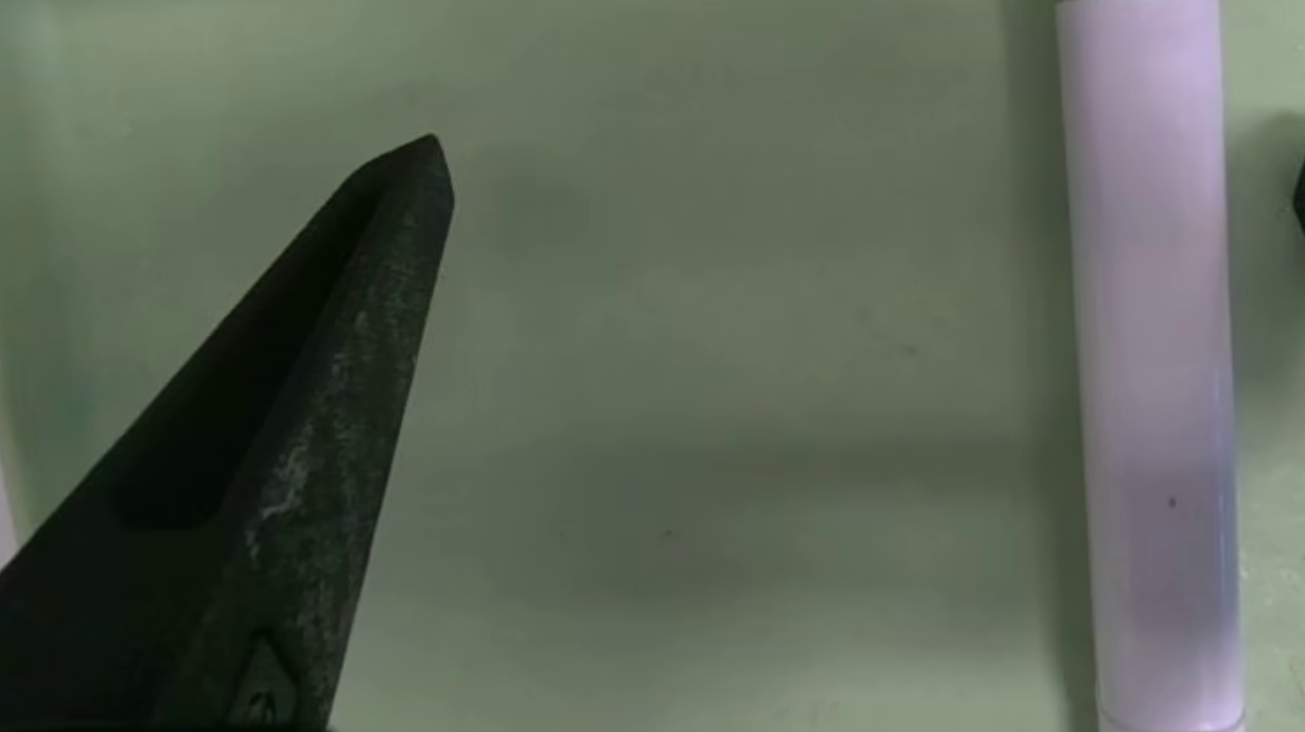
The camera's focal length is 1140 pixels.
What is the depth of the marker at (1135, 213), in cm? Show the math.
Real size ≈ 1.5 cm
Edge pixels: (1069, 216), (1226, 209)
Size in the image = √((1226 − 1069)² + (216 − 209)²) = 157 px
Depth = focal length × real size / size in the image = 1140 × 1.5 / 157 = 10.9 cm
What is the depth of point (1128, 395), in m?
0.117
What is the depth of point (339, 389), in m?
0.089
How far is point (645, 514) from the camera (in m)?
0.137
